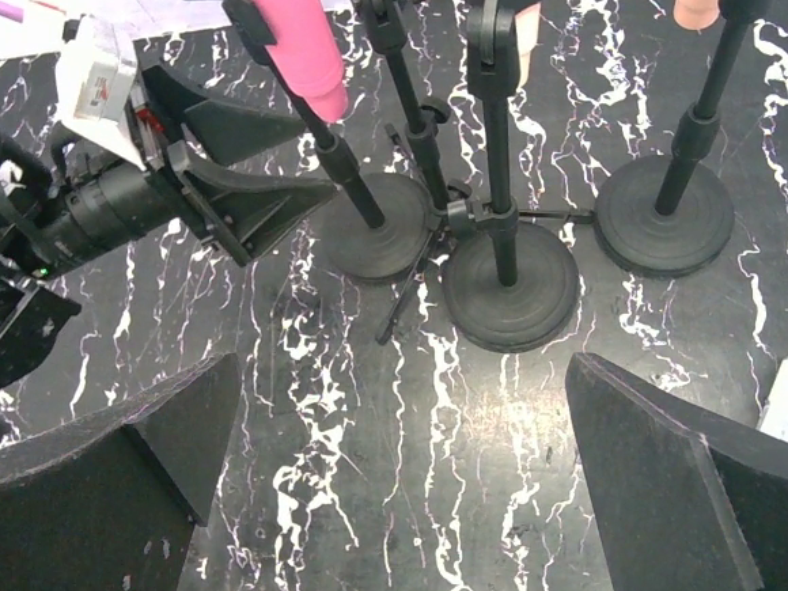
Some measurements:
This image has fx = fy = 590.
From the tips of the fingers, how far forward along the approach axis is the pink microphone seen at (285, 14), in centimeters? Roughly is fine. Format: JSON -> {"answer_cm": 17}
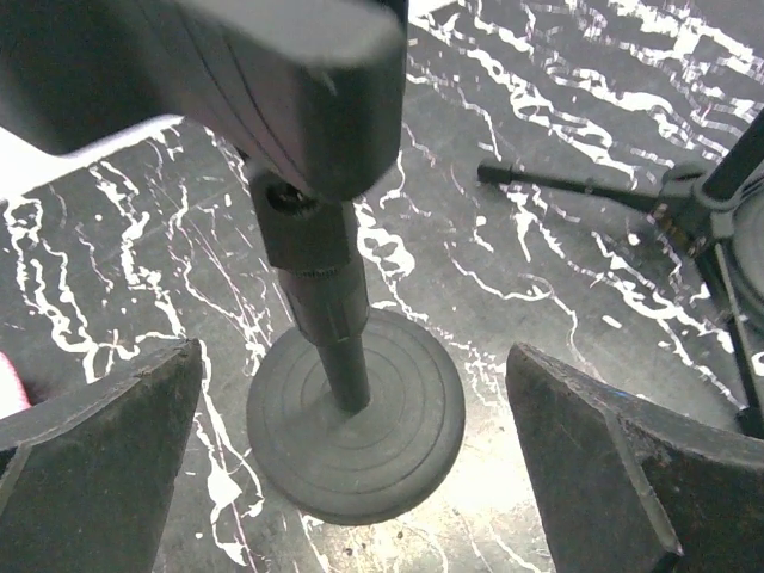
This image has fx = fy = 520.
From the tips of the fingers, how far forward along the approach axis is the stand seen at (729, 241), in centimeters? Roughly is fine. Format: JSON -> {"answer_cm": 12}
